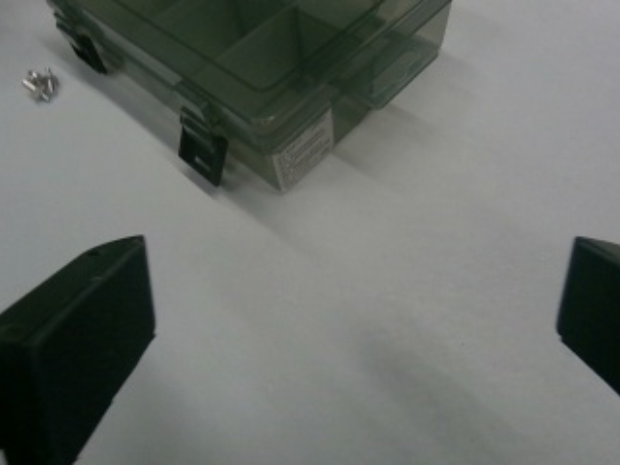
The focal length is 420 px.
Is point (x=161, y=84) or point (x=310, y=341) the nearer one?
Point (x=310, y=341)
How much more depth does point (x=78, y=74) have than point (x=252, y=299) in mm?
Approx. 79 mm
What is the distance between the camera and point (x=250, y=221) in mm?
Approx. 191 mm
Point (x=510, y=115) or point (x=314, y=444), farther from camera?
Point (x=510, y=115)
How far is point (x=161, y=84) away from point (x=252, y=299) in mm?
Approx. 108 mm
